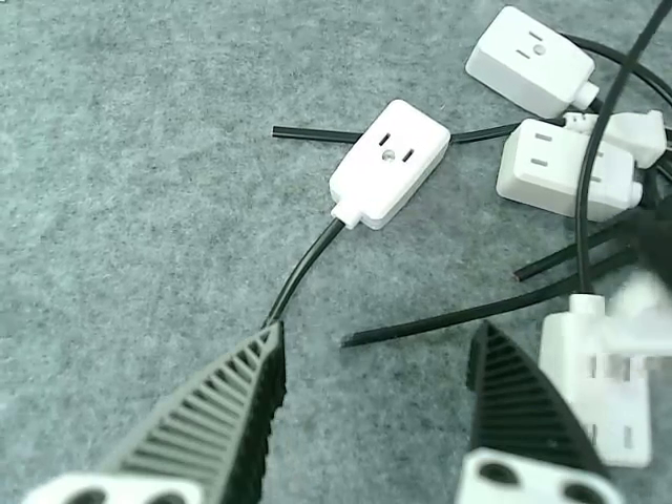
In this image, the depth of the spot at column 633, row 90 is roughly 0.200 m.
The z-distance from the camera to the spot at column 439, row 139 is 0.173 m.
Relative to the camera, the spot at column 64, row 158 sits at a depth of 0.194 m.
